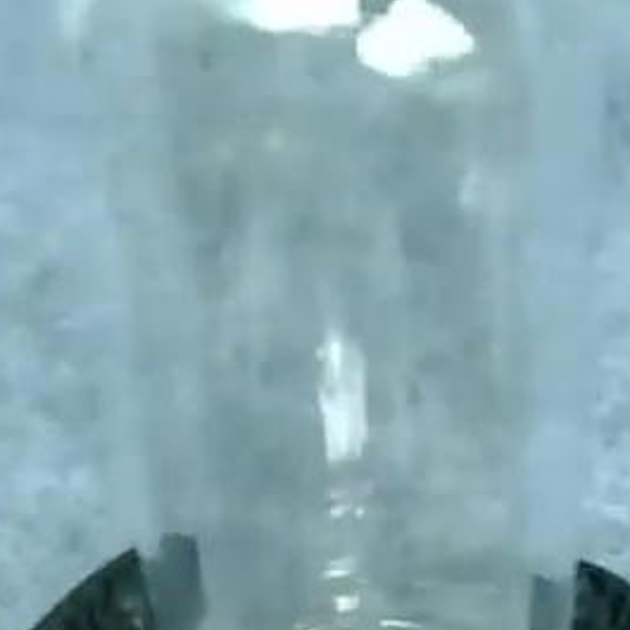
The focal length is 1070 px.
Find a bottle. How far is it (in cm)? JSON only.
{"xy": [319, 22], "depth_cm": 10.2}
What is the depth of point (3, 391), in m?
0.13
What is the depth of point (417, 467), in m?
0.13
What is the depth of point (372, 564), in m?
0.13
